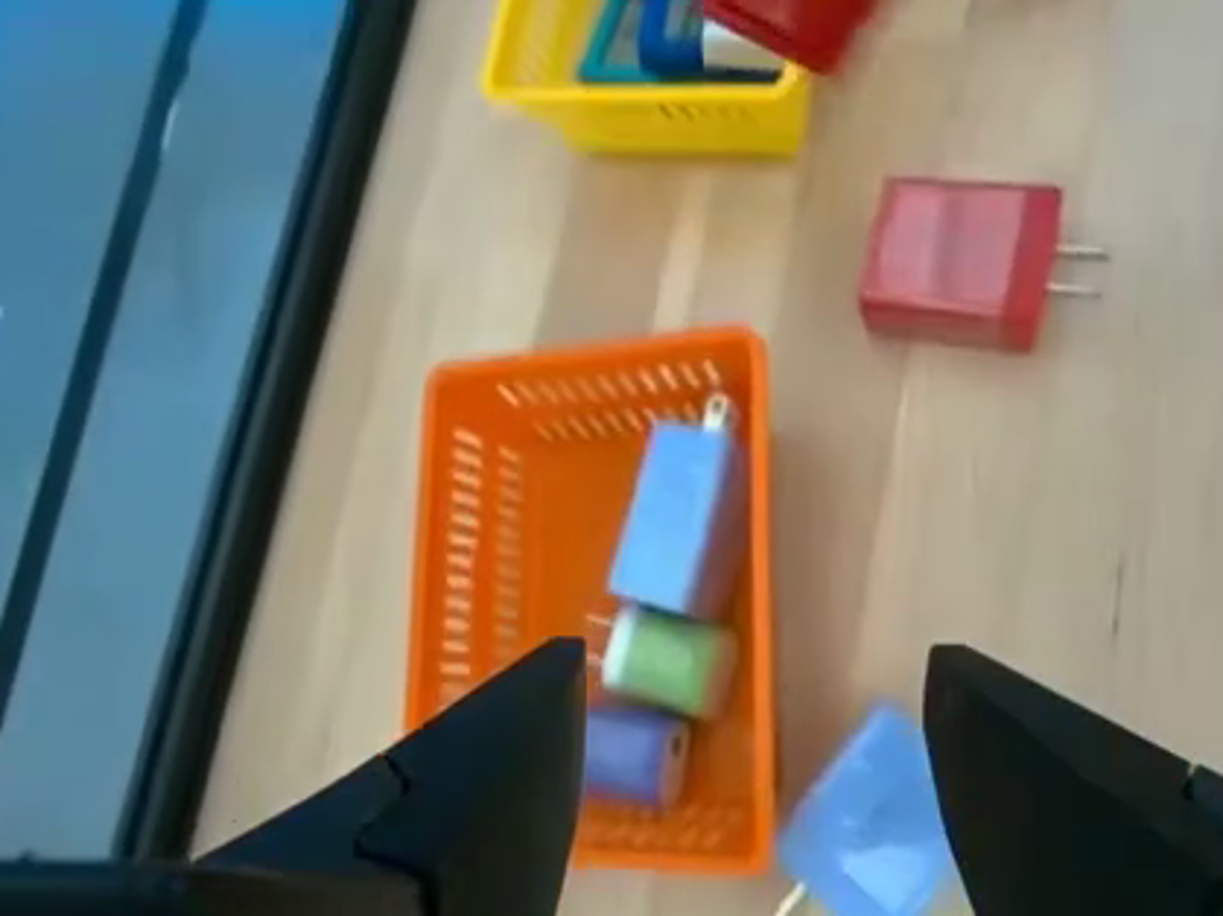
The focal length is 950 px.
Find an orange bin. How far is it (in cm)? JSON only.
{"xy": [488, 538], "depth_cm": 32.7}
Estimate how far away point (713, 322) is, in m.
0.343
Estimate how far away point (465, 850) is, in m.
0.064
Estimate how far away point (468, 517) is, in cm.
31.9
